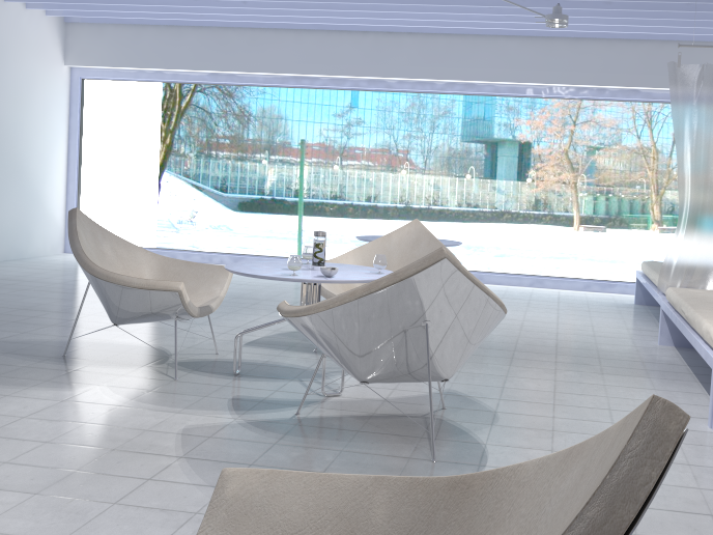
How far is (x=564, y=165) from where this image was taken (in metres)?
10.5

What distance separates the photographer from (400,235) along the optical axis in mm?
5611

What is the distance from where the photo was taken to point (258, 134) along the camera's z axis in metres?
11.3

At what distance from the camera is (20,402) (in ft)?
12.6

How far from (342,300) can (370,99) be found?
7.94m

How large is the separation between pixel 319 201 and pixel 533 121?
2.73m

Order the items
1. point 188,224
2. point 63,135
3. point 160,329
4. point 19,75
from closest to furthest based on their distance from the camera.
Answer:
point 160,329 < point 19,75 < point 63,135 < point 188,224

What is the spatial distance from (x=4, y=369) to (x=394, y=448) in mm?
2061

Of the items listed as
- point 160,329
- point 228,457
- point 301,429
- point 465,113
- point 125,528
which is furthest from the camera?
point 465,113

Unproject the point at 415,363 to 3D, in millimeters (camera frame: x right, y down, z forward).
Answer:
(223, 362, 3484)

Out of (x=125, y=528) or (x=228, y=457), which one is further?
(x=228, y=457)

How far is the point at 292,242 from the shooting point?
11.3m

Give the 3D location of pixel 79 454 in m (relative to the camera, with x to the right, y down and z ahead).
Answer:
(-0.93, 0.63, 3.20)

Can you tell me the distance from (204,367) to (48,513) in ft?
6.62

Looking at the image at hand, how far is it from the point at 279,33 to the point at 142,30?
148 centimetres

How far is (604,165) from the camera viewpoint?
410 inches

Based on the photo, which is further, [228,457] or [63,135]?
[63,135]

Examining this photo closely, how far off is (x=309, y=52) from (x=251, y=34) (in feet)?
2.10

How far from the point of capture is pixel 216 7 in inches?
341

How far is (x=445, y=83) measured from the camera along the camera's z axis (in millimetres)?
9117

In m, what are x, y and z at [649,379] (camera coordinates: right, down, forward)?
(1.56, 0.60, 4.84)

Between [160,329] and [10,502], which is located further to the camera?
[160,329]

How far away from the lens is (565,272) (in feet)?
34.8
